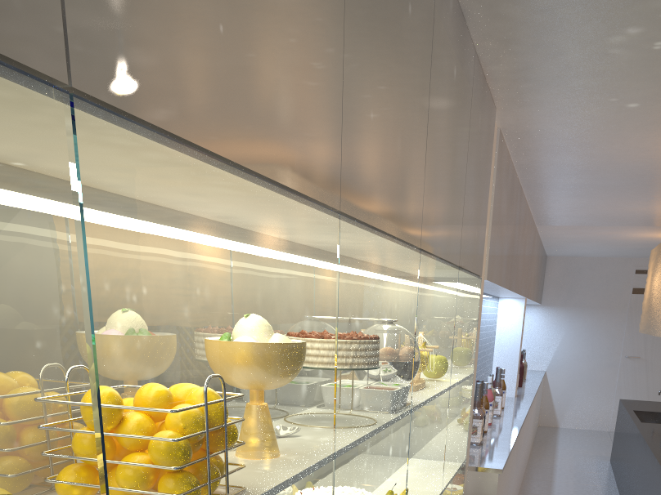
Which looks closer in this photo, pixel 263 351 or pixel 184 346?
pixel 184 346

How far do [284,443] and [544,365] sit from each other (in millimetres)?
4967

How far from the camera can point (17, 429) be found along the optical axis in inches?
10.5

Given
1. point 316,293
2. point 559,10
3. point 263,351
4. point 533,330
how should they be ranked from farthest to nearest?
1. point 533,330
2. point 559,10
3. point 316,293
4. point 263,351

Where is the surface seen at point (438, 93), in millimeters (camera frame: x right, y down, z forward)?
(146, -187, 1051)

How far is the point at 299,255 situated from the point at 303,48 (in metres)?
0.14

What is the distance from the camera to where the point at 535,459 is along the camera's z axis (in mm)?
3836

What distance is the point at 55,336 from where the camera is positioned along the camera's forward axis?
0.29m

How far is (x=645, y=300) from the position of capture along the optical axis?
144 inches

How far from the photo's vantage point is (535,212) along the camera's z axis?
312 cm

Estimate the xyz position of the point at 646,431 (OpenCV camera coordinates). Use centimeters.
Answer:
(132, 70, 271)

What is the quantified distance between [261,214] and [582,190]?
2260mm

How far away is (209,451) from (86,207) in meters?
0.16

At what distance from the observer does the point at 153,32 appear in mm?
387

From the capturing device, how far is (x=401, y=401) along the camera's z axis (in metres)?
0.90

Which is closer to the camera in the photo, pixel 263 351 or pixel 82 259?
pixel 82 259

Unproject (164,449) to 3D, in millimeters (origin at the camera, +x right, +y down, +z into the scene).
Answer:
(-91, 102, 360)

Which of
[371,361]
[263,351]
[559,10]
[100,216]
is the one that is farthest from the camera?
[559,10]

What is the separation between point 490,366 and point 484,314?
1.63 feet

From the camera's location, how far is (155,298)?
0.37m

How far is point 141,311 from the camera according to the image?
13.9 inches

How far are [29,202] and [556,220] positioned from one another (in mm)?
3256

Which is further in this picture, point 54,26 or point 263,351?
point 263,351
